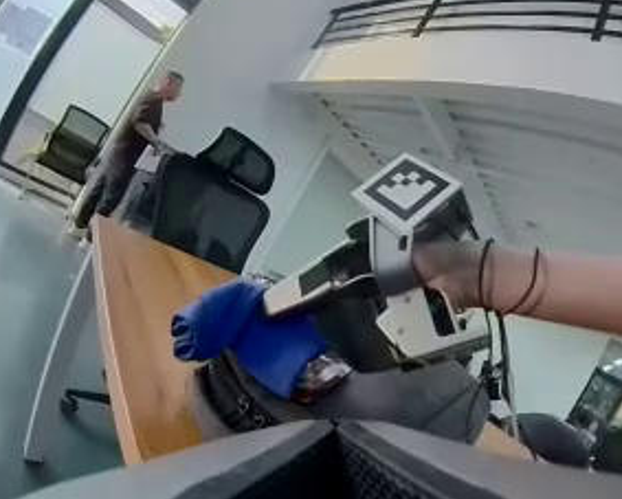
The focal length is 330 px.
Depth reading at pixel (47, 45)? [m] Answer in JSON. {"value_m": 2.5}
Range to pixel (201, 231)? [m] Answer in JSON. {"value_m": 1.3}
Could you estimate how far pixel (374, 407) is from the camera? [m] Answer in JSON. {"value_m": 0.3}
